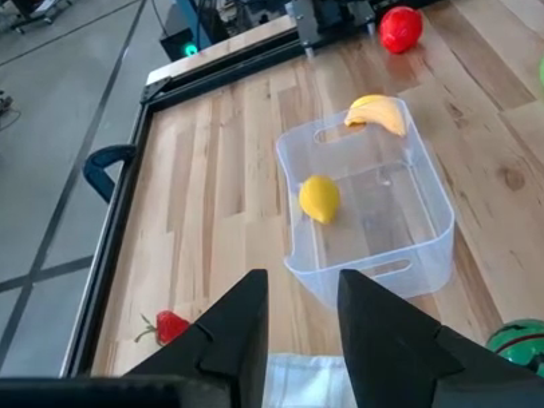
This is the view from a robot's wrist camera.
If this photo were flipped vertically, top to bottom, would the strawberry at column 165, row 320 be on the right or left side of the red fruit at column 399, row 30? left
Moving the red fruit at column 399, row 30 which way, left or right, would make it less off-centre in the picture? left
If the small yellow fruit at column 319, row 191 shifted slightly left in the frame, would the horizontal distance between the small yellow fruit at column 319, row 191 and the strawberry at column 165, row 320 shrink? yes
